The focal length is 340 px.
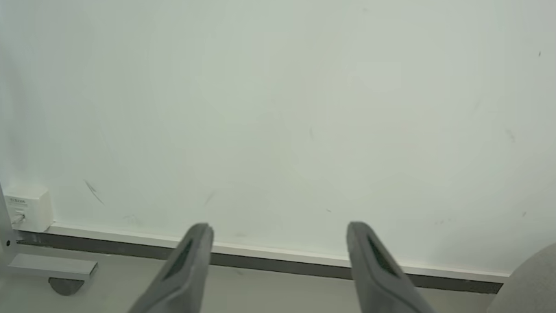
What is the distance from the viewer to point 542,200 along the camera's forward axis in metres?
0.79

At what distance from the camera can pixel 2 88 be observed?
66.7 cm

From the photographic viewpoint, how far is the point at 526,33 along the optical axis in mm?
655

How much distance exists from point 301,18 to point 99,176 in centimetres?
53.8

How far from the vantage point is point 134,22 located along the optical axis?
63.5 cm

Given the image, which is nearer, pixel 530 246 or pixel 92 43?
pixel 92 43

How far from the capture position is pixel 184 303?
0.08 meters

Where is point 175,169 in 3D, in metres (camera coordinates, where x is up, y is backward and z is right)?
(-0.030, -0.738, -0.227)

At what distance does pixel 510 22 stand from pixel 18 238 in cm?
113.1

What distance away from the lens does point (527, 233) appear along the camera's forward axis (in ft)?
2.70

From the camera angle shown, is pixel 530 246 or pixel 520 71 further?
pixel 530 246

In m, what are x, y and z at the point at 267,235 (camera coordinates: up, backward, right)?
(-0.192, -0.804, -0.025)

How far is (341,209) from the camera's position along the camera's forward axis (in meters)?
0.78

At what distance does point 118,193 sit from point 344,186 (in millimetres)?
517

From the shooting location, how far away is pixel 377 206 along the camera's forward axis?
0.78 m

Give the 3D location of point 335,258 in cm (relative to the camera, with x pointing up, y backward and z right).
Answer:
(-25.8, -82.5, 14.7)

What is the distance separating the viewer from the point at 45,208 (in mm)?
736

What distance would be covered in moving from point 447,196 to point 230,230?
0.52 metres

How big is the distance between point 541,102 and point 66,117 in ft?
3.20

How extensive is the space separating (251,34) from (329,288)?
60.7cm
